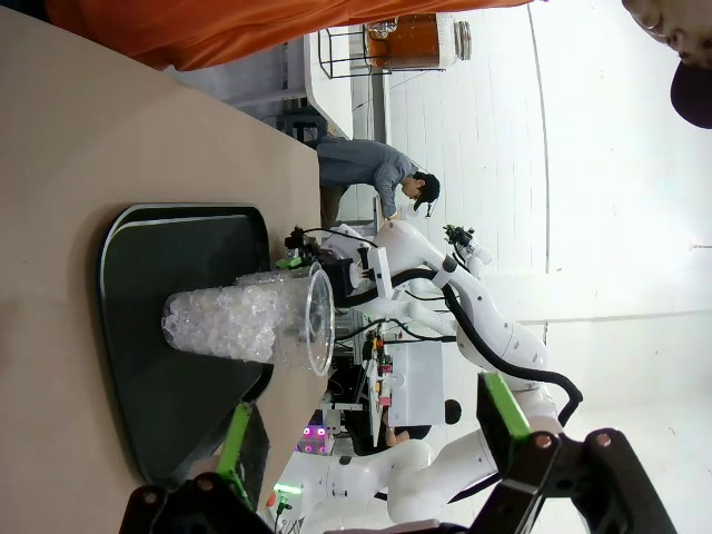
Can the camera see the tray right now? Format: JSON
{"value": true}

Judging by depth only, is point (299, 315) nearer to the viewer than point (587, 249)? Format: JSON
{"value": true}

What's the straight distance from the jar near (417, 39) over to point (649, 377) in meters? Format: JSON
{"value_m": 5.15}

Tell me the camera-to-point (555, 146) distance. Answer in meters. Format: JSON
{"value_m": 3.86}

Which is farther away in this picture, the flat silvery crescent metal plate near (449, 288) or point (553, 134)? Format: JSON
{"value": null}

